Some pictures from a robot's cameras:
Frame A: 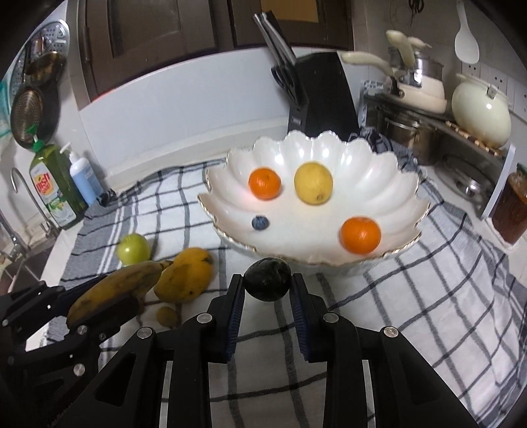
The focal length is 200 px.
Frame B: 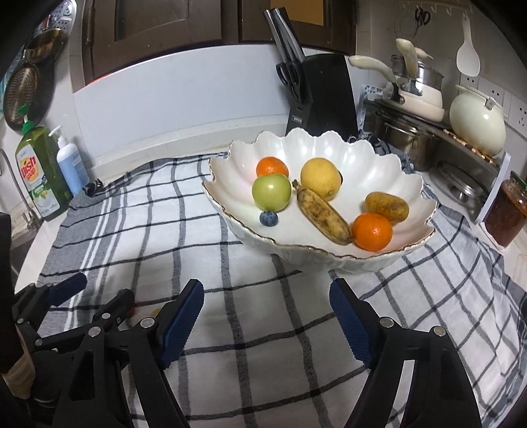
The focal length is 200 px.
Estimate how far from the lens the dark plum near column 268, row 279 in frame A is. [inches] From where the picture was taken, the dark plum near column 268, row 279 in frame A is about 4.5 in away.
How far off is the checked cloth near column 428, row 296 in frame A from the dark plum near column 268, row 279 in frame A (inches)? The distance from the dark plum near column 268, row 279 in frame A to the checked cloth near column 428, row 296 in frame A is 7.9 in.
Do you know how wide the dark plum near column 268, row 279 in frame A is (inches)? The true width of the dark plum near column 268, row 279 in frame A is 1.1 in.
